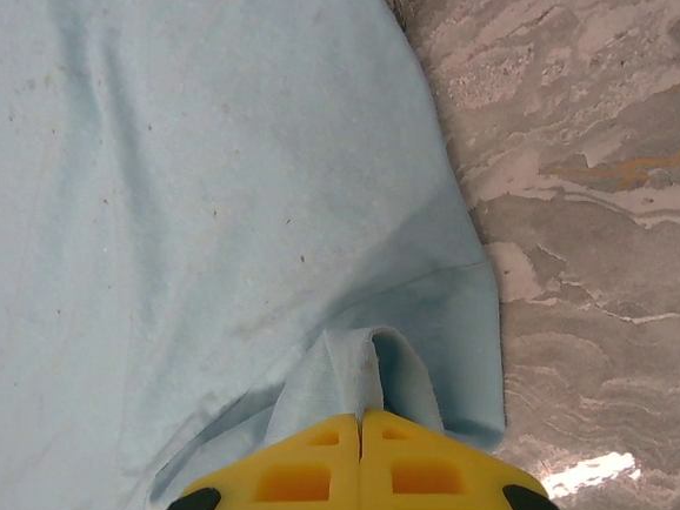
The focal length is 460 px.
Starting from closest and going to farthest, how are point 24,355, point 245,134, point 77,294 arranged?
point 245,134 < point 77,294 < point 24,355

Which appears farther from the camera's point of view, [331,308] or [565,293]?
[331,308]

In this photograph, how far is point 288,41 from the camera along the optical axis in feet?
0.58

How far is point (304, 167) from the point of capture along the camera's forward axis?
0.580 ft

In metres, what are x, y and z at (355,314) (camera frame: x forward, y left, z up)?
(0.173, -0.006, -0.022)

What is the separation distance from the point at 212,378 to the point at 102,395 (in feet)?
0.26

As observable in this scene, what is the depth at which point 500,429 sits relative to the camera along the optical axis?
0.15m

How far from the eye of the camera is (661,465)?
13.1cm

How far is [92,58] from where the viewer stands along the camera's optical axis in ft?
0.75

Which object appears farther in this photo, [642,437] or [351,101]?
[351,101]

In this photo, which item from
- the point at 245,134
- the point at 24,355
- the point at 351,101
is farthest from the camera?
the point at 24,355

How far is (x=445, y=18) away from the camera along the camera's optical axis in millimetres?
151

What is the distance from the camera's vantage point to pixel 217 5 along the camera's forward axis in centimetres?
19.2

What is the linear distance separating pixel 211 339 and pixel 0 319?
0.16m

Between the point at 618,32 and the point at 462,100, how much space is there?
0.153ft

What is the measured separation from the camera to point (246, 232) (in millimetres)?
191

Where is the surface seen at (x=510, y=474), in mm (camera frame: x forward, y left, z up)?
(65, -25, -32)

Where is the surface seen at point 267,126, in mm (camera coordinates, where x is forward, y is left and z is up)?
(184, 29, 51)

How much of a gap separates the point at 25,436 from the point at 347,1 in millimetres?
294

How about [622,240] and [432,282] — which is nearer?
[622,240]

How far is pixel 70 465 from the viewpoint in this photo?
25.5cm

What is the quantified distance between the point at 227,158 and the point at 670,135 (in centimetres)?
15.5

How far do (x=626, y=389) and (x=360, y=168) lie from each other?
0.11 metres
